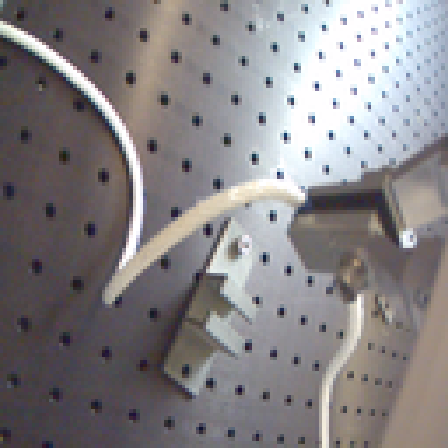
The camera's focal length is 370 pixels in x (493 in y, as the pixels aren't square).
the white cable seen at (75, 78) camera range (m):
0.190
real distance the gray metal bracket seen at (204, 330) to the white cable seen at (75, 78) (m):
0.132
